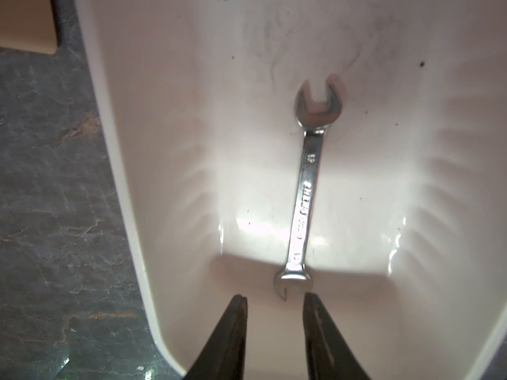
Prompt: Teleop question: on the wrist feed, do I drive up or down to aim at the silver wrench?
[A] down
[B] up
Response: [B] up

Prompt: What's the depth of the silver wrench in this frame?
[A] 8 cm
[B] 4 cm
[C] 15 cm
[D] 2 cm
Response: [C] 15 cm

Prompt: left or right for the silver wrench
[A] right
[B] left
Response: [A] right

